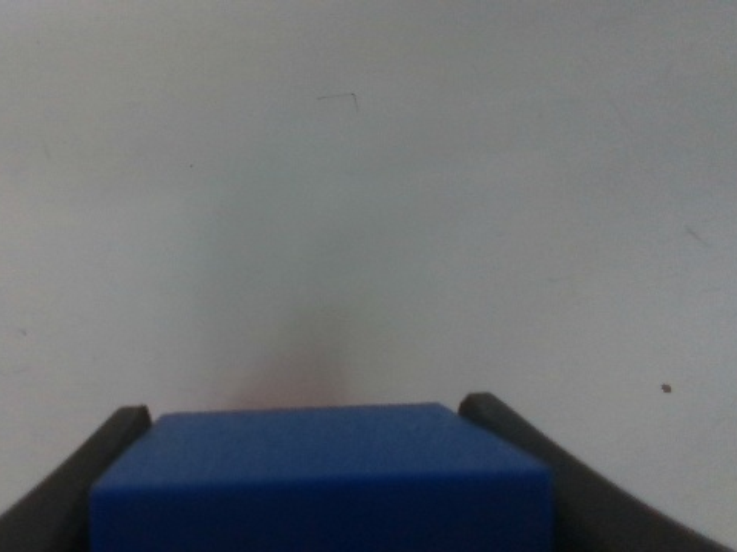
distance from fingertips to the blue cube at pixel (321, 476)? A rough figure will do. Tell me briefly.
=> I estimate 27 millimetres.
